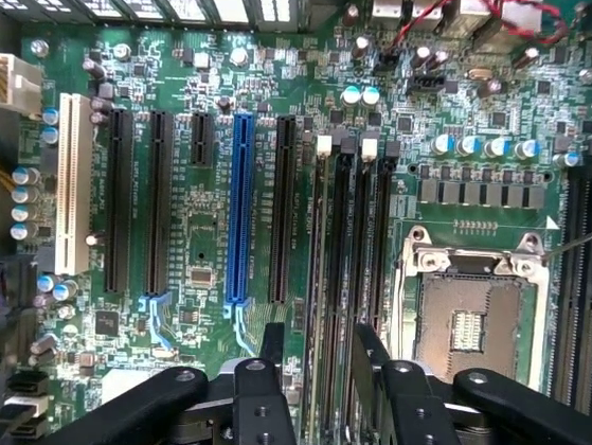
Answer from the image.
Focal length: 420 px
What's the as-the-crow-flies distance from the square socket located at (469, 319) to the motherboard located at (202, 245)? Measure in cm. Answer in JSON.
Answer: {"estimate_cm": 14}
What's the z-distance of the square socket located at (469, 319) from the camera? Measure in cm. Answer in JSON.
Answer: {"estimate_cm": 21}
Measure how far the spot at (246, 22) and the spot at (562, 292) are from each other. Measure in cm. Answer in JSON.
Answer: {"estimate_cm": 20}
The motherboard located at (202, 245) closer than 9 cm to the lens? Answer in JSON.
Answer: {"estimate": false}
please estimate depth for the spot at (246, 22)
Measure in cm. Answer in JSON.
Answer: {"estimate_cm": 20}
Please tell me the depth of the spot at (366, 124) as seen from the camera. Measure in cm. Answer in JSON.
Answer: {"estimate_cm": 21}
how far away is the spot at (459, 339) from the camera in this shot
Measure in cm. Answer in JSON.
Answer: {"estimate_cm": 21}
